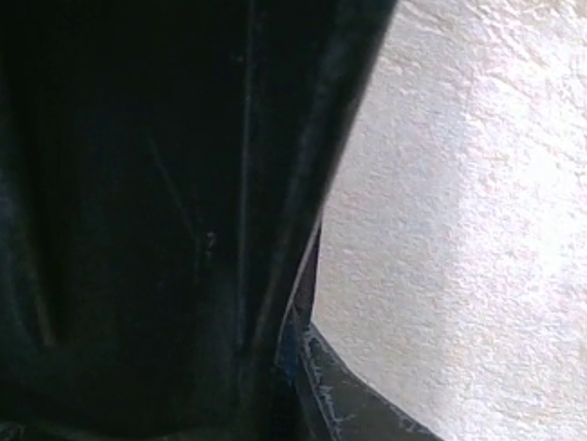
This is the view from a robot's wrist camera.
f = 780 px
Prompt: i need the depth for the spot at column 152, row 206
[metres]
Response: The spot at column 152, row 206 appears at a camera distance of 0.06 m.

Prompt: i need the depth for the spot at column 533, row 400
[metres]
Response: The spot at column 533, row 400 appears at a camera distance of 0.16 m.

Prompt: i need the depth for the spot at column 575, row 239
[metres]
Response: The spot at column 575, row 239 appears at a camera distance of 0.16 m.

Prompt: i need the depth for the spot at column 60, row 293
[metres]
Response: The spot at column 60, row 293 appears at a camera distance of 0.07 m.

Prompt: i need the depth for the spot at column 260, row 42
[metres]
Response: The spot at column 260, row 42 appears at a camera distance of 0.05 m.

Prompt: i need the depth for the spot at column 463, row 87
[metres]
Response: The spot at column 463, row 87 appears at a camera distance of 0.16 m.

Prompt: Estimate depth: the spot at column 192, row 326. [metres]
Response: The camera is separated from the spot at column 192, row 326 by 0.08 m.

